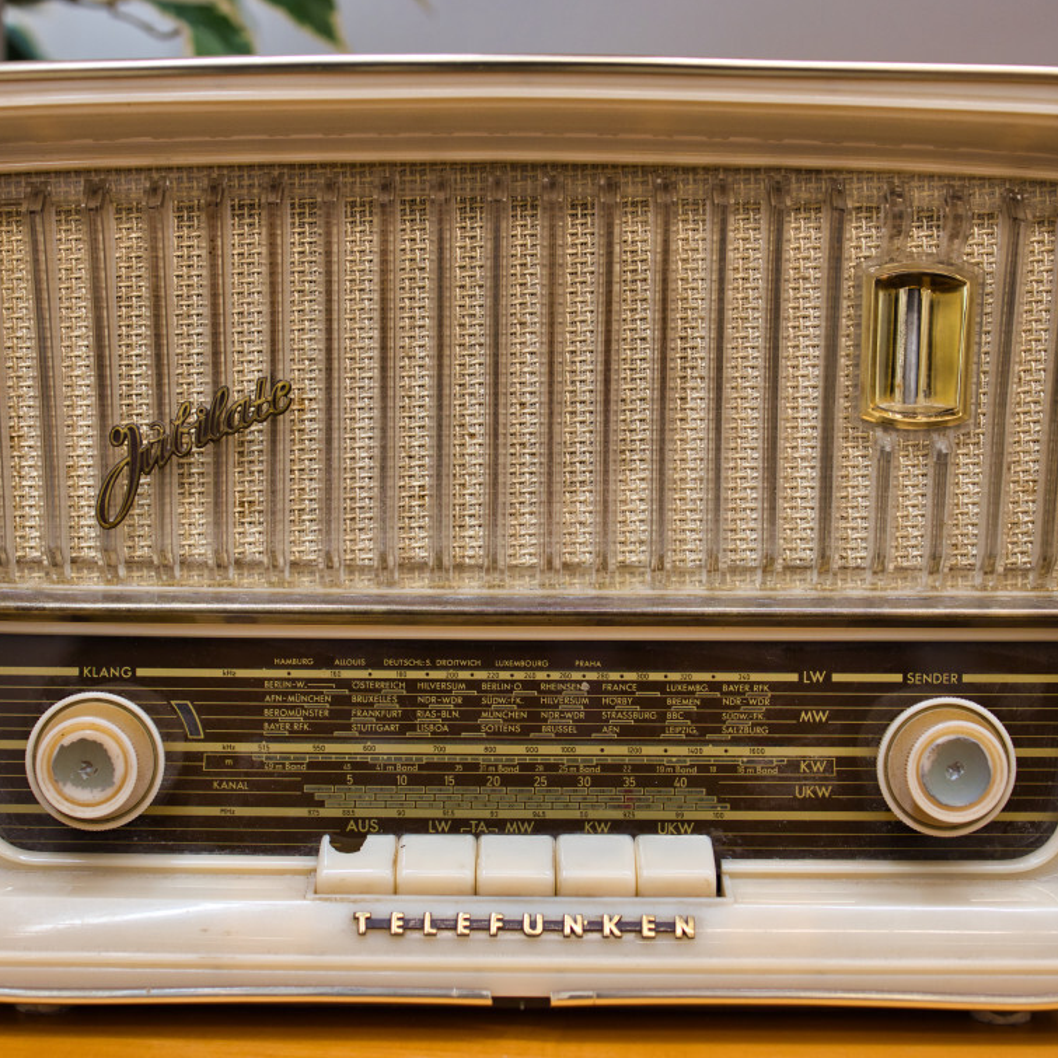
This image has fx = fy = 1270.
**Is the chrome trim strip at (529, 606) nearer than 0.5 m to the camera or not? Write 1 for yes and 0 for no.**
1

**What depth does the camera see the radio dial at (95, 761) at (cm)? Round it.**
35 cm

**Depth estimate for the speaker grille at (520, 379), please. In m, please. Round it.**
0.35 m

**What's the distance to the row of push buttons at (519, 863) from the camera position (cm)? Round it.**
34 cm

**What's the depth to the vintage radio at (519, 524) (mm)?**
351 mm

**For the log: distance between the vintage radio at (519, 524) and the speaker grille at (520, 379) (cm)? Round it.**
4 cm

